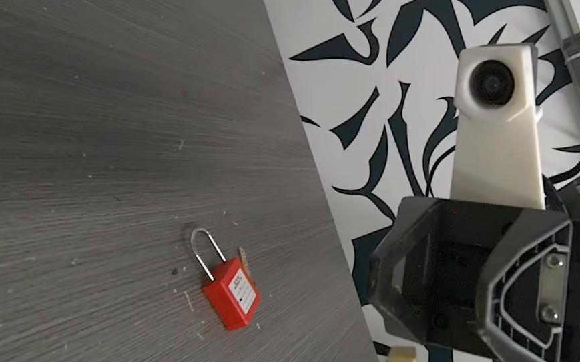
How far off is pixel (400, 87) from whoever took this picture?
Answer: approximately 29.6 inches
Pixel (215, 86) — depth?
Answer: approximately 21.3 inches
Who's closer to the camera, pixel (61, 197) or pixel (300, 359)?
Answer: pixel (61, 197)
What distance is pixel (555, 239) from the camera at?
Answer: approximately 6.9 inches
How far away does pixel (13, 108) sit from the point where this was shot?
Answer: approximately 12.3 inches
